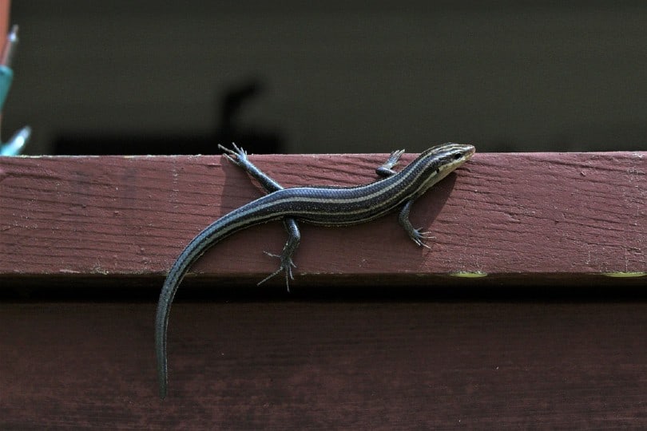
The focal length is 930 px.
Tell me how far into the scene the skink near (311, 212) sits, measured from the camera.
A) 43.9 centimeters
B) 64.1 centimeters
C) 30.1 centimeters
C) 30.1 centimeters
